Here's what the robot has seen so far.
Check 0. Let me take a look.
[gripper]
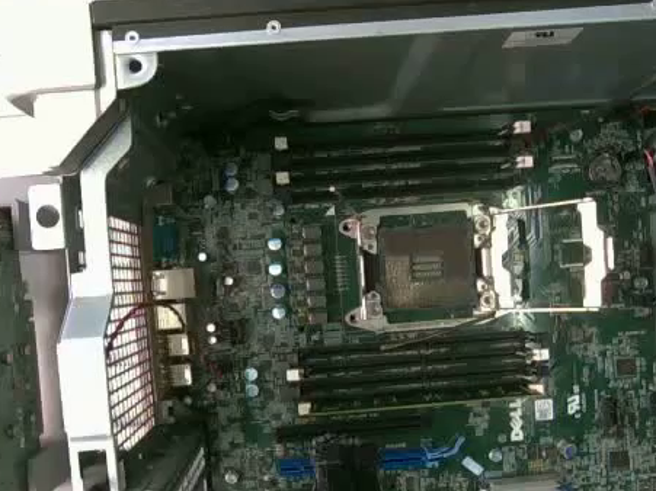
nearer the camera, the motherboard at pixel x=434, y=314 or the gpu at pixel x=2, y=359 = gpu
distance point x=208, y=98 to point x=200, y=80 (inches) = 1.1
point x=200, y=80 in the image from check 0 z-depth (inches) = 10.5
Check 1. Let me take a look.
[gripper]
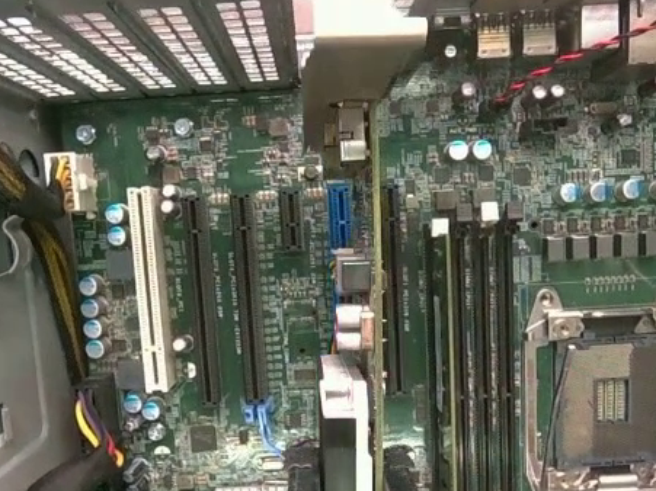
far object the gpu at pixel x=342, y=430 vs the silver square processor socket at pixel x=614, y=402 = silver square processor socket
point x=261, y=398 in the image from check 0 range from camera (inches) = 13.6
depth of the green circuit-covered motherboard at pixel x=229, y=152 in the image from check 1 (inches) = 9.7
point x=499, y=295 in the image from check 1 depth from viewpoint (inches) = 9.7
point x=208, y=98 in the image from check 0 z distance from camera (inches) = 11.6
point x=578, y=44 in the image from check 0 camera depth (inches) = 10.4
